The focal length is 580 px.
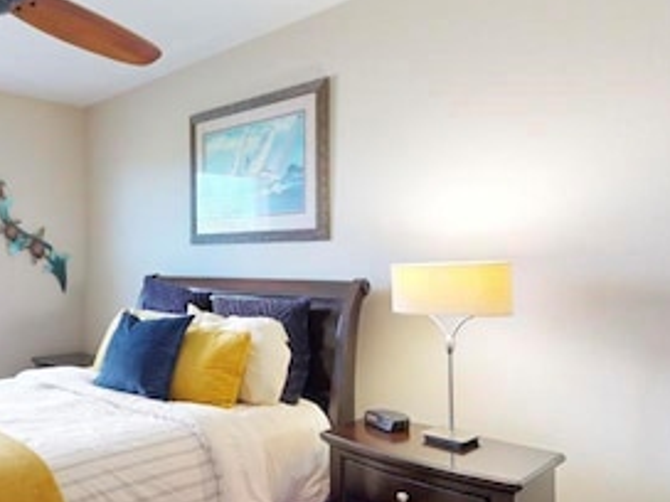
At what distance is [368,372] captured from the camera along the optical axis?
2736 millimetres

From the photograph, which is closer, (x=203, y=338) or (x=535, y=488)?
(x=535, y=488)

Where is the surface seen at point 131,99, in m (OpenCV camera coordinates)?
(-1.43, -1.06, 3.88)

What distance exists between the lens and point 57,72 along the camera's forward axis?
3404 millimetres

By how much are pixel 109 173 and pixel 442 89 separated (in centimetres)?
250

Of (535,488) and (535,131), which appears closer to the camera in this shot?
(535,488)

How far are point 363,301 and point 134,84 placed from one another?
7.46 ft

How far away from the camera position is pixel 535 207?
238cm

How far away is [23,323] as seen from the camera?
3.77 meters

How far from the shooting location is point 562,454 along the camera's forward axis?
2239mm

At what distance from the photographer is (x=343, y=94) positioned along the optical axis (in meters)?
2.85

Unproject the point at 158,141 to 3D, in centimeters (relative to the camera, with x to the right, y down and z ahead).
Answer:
(-117, -72, 368)

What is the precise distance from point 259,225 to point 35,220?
1897 millimetres

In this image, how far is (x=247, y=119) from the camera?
3162 millimetres

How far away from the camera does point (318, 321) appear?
107 inches

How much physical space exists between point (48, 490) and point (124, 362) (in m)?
0.99

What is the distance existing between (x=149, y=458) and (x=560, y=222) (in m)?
1.64

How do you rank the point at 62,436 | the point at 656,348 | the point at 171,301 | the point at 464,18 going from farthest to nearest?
1. the point at 171,301
2. the point at 464,18
3. the point at 656,348
4. the point at 62,436

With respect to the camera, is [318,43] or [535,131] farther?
[318,43]

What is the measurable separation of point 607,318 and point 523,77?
35.9 inches

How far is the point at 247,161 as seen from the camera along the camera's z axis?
316 cm

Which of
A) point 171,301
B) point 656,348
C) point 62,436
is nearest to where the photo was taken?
point 62,436

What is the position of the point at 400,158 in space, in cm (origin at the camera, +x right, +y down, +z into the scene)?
(24, -40, 269)
